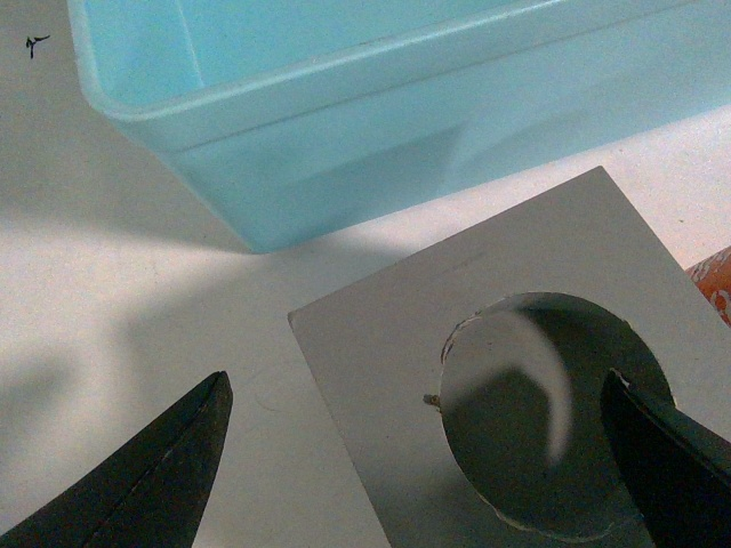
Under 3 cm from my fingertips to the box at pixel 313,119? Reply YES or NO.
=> NO
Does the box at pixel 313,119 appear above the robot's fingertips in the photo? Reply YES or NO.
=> YES
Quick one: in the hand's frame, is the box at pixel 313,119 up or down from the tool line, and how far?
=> up 4.7 cm
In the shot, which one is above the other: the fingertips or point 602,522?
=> the fingertips
